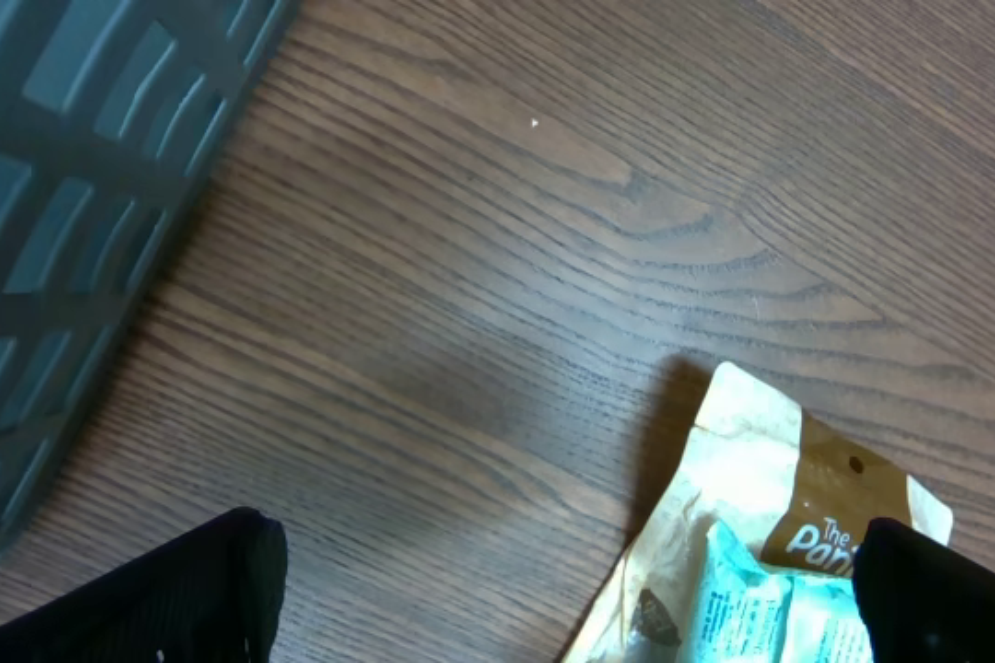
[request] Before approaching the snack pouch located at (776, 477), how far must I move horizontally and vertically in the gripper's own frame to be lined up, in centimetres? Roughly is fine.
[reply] right: 8 centimetres, down: 7 centimetres
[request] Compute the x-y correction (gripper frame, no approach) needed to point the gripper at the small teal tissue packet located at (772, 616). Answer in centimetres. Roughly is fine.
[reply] right: 7 centimetres, down: 10 centimetres
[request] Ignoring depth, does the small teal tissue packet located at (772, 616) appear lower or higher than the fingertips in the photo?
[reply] lower
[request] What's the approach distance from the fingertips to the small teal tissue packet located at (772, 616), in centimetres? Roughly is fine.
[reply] about 7 centimetres
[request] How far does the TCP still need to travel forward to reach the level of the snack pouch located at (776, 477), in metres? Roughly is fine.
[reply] about 0.10 metres
